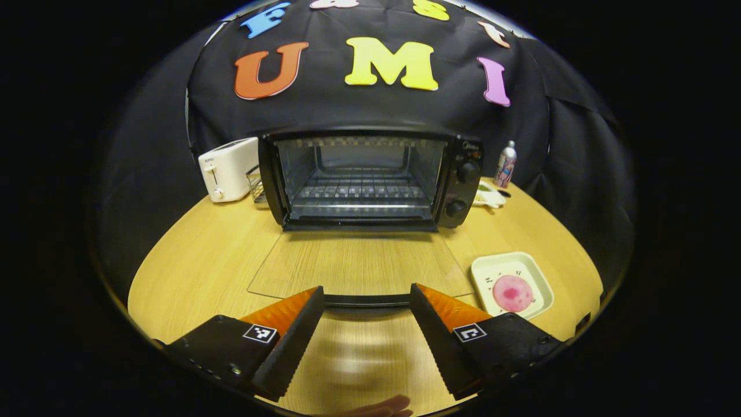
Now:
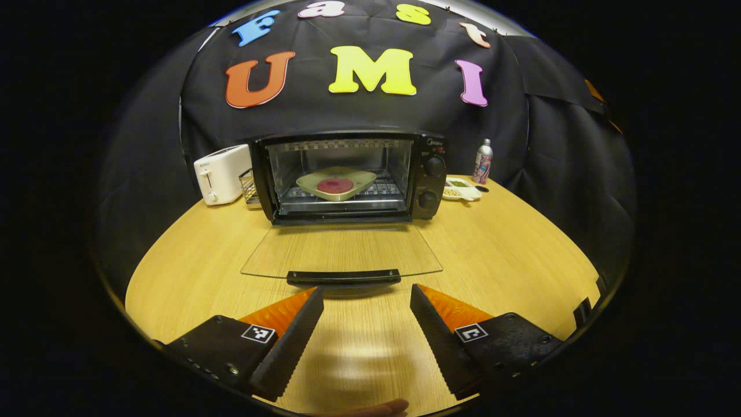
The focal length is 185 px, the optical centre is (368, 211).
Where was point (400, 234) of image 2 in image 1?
[424, 246]
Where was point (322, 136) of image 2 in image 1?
[339, 132]
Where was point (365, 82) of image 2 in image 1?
[383, 75]
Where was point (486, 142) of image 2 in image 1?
[511, 145]
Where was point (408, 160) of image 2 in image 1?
[439, 164]
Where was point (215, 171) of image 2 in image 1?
[220, 167]
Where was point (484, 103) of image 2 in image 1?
[507, 103]
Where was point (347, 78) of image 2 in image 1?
[364, 70]
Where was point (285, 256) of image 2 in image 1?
[297, 266]
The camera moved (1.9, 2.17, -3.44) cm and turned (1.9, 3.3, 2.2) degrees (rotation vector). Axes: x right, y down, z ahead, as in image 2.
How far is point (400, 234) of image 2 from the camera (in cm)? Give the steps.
In image 1: (424, 246)
Lens distortion: small
With the camera's turn undone = (424, 246) rotated by (-1.9, -3.3, -2.2) degrees = (414, 250)
Disparity in y = 250 - 234 = 16 px
Pixels from centre = 250 - 211 = 39 px
Depth = (focal length * move down - pixels from centre * move ahead) / disparity = (185 * 2.17 - 39 * (-3.44)) / 16 = (401.45 - (-134.16)) / 16 = 535.61 / 16 = 33.5 cm
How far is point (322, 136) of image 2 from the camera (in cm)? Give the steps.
In image 1: (339, 132)
Lens distortion: too large to triangulate
Depth by eye ~ 24.8 cm
